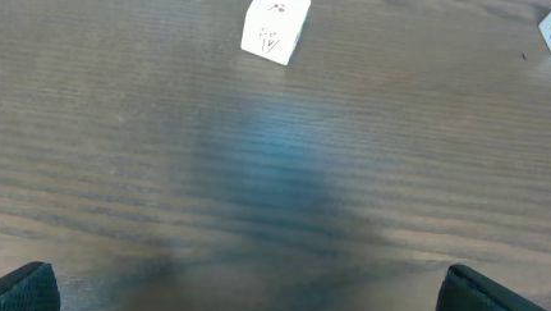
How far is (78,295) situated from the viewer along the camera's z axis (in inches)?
6.69

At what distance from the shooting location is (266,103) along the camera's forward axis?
235 millimetres

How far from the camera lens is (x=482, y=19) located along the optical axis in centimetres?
30.7

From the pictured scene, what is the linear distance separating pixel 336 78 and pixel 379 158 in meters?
0.056

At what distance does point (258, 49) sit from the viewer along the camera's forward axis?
0.244 m

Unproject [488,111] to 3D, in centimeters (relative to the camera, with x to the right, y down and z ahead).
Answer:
(13.1, -2.7, 26.4)

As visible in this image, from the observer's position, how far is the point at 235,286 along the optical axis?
185 mm

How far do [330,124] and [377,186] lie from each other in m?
0.042

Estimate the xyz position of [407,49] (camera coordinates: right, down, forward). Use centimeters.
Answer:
(8.6, -7.0, 27.7)

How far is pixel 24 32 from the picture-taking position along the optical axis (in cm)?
22.7

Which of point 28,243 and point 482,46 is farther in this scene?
point 482,46

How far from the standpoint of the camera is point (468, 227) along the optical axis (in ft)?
0.728

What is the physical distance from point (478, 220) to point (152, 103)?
0.183 meters

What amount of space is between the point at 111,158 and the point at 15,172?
4.4 centimetres

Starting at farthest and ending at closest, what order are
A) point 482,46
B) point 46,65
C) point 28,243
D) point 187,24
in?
point 482,46 → point 187,24 → point 46,65 → point 28,243

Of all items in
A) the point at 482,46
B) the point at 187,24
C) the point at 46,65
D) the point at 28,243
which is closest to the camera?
the point at 28,243

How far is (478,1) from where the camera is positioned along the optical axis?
0.317 meters

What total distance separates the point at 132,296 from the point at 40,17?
17.4 cm

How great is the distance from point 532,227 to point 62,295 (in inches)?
9.17

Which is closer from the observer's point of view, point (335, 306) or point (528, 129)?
point (335, 306)

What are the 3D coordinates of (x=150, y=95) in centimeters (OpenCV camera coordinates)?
(-6.9, -3.3, 22.3)

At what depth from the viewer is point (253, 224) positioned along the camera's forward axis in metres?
0.200

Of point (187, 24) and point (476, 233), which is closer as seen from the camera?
point (476, 233)
